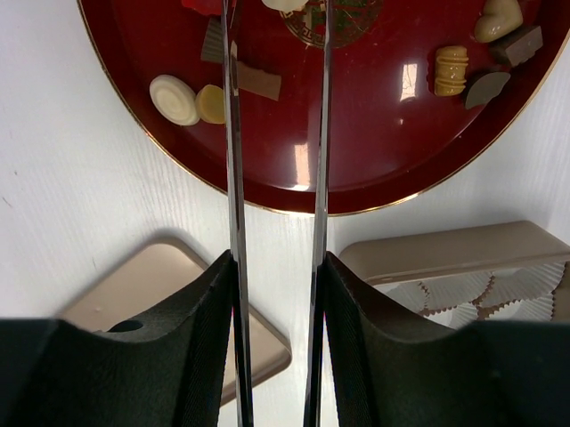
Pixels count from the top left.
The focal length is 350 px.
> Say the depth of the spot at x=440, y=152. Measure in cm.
26.2 cm from the camera.
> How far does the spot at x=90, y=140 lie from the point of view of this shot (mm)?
The camera is 261 mm from the spot at x=90, y=140.
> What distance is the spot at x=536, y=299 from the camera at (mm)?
Around 307 mm.
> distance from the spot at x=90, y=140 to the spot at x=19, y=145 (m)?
I get 0.055 m.
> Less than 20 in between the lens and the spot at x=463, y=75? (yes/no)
yes
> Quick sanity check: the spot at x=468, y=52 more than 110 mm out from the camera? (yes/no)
yes
